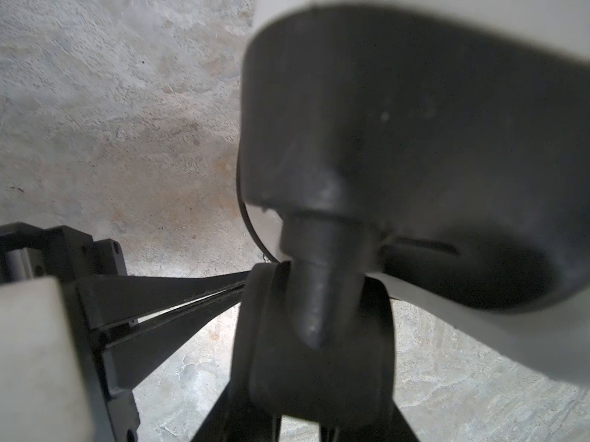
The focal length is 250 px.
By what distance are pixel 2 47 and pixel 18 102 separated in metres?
0.039

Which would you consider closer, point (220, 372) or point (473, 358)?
point (220, 372)

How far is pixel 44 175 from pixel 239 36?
0.663 feet

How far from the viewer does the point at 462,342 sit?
0.291m

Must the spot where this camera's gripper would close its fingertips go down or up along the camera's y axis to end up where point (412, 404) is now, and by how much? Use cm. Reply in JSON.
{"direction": "down", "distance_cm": 15.2}

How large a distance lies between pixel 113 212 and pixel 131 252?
0.037m

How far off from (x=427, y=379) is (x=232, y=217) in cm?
28.9

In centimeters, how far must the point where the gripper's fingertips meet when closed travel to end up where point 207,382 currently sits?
20.7

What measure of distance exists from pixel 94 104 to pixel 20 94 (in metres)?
0.054

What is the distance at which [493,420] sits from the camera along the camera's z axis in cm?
30.7

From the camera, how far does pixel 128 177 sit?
0.226m

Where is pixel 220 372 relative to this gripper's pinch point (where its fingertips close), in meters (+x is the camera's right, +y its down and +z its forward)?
(-0.077, 0.090, 0.158)

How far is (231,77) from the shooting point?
0.765ft

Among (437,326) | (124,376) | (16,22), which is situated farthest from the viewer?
(437,326)

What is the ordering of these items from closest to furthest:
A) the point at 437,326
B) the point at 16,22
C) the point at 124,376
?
1. the point at 124,376
2. the point at 16,22
3. the point at 437,326

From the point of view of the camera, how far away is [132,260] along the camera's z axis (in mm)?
231

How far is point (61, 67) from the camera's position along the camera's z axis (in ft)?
0.705

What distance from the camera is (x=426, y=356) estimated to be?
0.934 ft

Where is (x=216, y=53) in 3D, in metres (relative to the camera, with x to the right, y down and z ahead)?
(-0.070, -0.138, 0.230)

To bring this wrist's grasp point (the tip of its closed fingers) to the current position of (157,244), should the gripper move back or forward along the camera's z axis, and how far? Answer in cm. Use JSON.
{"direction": "forward", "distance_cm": 14.3}

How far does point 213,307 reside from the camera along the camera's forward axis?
13.5cm

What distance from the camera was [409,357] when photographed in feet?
0.923

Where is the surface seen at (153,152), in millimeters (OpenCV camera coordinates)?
(-127, -56, 228)

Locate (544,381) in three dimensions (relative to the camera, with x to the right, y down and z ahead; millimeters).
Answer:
(333, 200, 314)

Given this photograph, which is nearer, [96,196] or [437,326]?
[96,196]

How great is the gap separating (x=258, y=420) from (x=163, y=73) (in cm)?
25.7

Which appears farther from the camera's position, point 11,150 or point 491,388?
point 491,388
